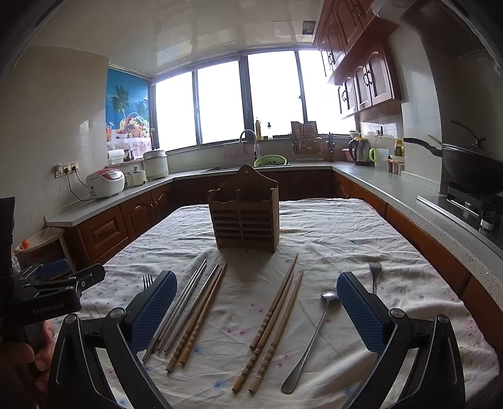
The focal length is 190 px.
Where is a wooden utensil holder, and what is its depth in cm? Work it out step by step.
Location: (245, 203)
Edges: (243, 165), (243, 248)
Size in the image = 248 - 165 = 83 px
Real size: about 19.2 cm
Distance from the camera = focal length * real size / size in the image = 190 * 19.2 / 83 = 44.0 cm
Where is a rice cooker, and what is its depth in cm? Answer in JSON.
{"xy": [154, 159], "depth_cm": 169.1}
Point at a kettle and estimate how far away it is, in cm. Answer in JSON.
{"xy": [358, 147], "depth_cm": 140.1}
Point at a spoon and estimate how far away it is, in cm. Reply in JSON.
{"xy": [289, 381], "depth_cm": 14.9}
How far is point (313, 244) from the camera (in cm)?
43.1
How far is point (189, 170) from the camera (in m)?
2.217
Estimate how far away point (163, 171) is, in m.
1.797
